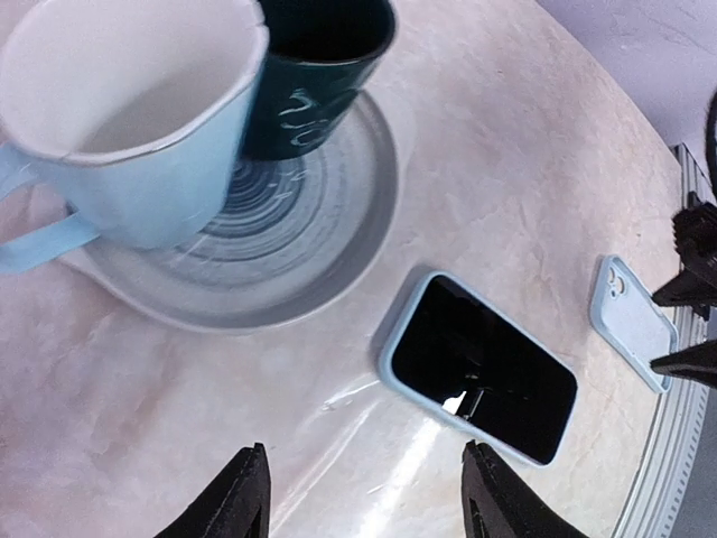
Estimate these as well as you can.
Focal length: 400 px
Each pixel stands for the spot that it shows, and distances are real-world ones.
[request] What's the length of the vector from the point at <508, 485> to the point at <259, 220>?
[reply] 17.1 cm
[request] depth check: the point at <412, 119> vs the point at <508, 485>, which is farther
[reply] The point at <412, 119>
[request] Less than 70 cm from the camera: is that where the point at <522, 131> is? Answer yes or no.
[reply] Yes
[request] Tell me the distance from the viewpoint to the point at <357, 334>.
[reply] 21.6 cm
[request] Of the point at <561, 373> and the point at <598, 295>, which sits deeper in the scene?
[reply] The point at <598, 295>
